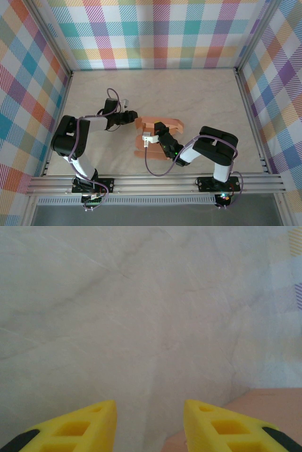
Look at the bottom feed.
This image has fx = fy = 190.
I need to move sideways to line up with the box at (264, 402), and the move is 127 mm to the right.
Ignoring sideways offset, the box at (264, 402) is ahead of the fingertips along the approach axis by 82 mm.
